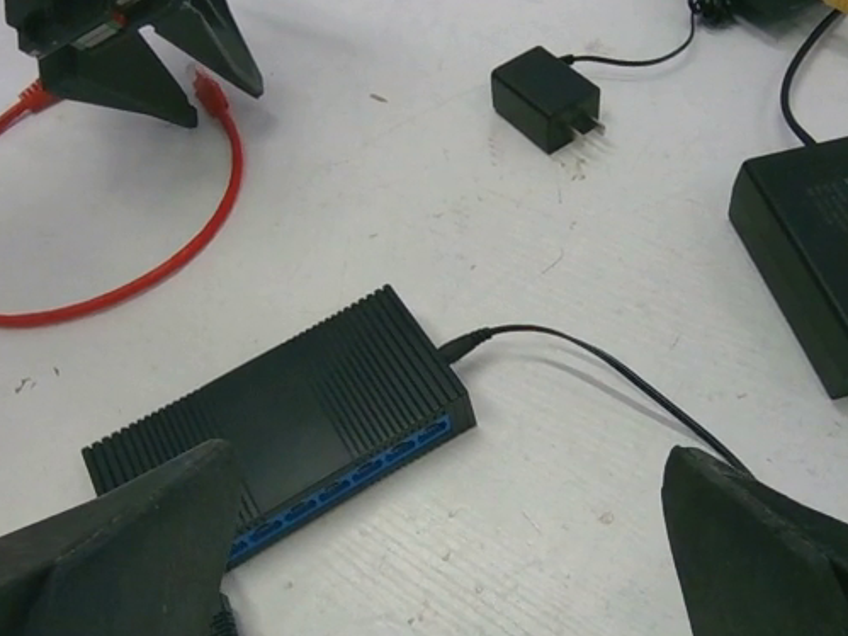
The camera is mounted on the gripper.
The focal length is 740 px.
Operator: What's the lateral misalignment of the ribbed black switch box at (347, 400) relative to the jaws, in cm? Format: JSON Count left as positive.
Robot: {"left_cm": 4.2}
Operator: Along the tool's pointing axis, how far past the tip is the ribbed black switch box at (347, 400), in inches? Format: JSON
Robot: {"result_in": 3.7}
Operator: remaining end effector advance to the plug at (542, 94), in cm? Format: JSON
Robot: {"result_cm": 26.2}
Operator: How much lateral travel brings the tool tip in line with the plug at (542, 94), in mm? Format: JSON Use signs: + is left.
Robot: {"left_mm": -43}
